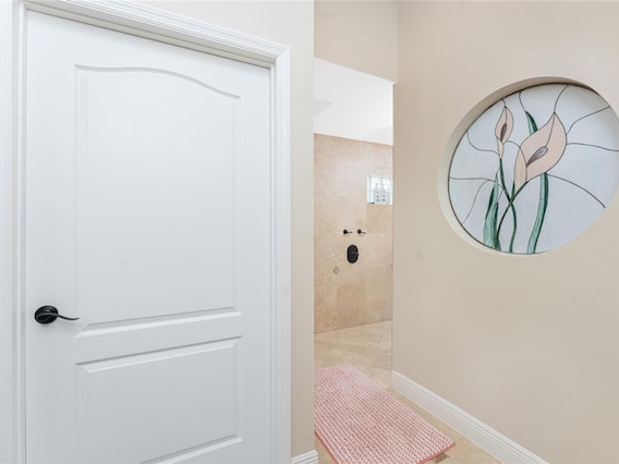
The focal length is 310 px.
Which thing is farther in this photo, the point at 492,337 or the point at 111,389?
the point at 492,337

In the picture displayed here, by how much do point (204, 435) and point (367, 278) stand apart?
9.47 ft

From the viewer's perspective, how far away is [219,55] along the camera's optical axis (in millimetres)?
1340

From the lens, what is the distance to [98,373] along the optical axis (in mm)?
1166

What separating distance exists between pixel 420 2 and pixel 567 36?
110cm

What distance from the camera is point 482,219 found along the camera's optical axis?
1.80m

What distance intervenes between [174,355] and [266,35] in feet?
4.74

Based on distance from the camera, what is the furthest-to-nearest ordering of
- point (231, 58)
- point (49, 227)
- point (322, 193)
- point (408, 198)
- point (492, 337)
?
1. point (322, 193)
2. point (408, 198)
3. point (492, 337)
4. point (231, 58)
5. point (49, 227)

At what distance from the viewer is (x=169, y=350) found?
1.27 meters

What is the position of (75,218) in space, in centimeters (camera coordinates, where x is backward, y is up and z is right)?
(-113, 5, -85)

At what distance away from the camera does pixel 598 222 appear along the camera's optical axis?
1.25 metres

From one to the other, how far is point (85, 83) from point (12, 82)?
199mm

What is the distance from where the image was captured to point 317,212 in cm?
358

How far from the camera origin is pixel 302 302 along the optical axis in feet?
4.87

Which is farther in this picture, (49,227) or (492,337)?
(492,337)

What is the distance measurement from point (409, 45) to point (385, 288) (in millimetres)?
2859

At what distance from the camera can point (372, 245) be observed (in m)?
3.98

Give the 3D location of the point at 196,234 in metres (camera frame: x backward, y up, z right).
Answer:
(-1.31, -0.01, -0.48)

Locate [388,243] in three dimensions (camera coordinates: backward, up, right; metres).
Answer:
(-4.11, -0.16, 1.08)

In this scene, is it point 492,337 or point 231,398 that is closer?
point 231,398

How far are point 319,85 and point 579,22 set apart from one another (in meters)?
1.57

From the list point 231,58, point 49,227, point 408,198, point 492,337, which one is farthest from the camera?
point 408,198

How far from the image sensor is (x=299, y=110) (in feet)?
4.77
